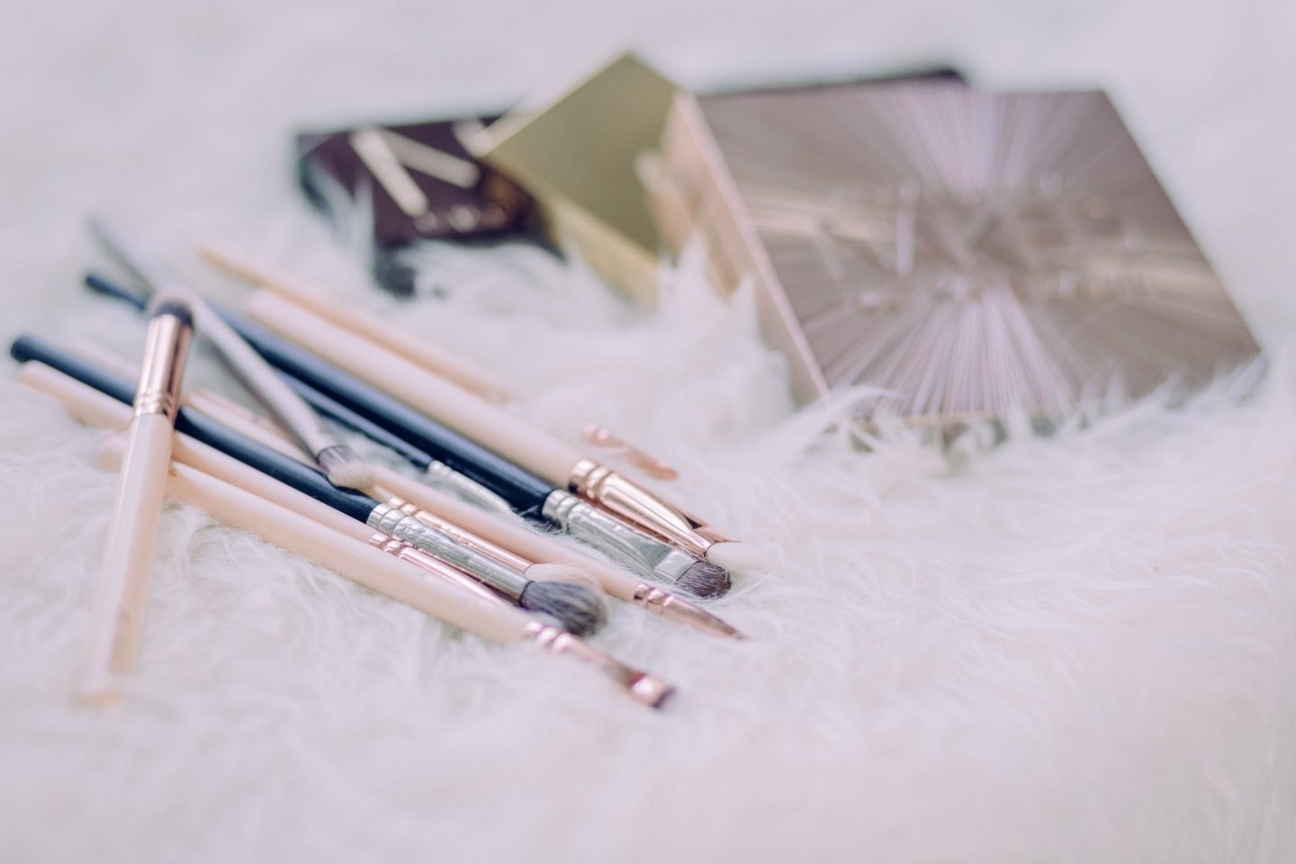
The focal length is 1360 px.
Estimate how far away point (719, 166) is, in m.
0.348
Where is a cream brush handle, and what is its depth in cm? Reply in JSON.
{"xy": [341, 544], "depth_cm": 26.2}
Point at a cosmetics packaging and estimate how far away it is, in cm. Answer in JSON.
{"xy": [948, 244], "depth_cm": 34.3}
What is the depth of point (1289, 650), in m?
0.265
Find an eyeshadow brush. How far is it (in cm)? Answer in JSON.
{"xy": [447, 507], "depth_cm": 27.7}
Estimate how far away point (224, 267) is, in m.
0.336
